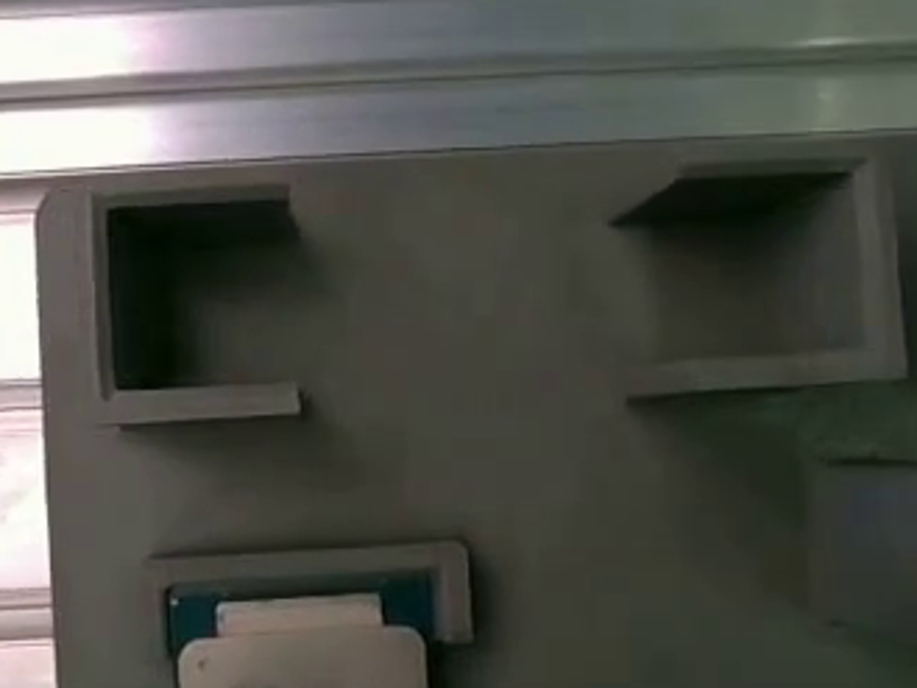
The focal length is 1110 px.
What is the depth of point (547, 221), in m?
0.209
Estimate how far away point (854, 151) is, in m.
0.170
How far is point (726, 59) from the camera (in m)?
0.217
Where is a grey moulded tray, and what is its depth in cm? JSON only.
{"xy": [767, 257], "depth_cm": 20.1}
